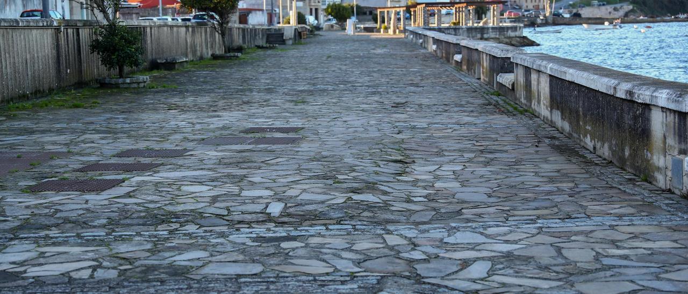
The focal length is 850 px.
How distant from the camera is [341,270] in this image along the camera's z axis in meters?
4.91

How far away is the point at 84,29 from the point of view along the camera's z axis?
59.7ft

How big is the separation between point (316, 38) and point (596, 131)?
175 feet

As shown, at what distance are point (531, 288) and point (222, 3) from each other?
27303 mm

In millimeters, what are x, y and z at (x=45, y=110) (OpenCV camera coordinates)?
(-4805, -584, 13750)

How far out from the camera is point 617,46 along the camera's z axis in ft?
258

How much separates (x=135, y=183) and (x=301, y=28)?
5418cm

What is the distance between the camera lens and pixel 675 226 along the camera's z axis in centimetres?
581

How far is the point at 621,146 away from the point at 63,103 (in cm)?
1005

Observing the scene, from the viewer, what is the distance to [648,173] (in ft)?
24.2

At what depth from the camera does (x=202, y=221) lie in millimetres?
6109

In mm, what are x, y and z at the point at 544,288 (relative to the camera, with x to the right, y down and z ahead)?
(1063, 752, 4535)

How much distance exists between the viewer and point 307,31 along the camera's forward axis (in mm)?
68500

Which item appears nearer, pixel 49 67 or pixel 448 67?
pixel 49 67

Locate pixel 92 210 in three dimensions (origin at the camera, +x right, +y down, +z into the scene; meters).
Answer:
(-1.90, 0.48, 6.47)

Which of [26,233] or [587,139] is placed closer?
[26,233]

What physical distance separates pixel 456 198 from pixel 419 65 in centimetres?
1919

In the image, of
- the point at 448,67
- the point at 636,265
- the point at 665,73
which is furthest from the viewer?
the point at 665,73

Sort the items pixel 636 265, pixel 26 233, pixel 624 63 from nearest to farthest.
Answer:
pixel 636 265 < pixel 26 233 < pixel 624 63

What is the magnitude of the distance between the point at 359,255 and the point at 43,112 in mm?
9619

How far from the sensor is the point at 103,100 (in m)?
15.8

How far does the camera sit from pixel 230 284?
4660 mm

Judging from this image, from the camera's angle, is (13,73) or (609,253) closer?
(609,253)
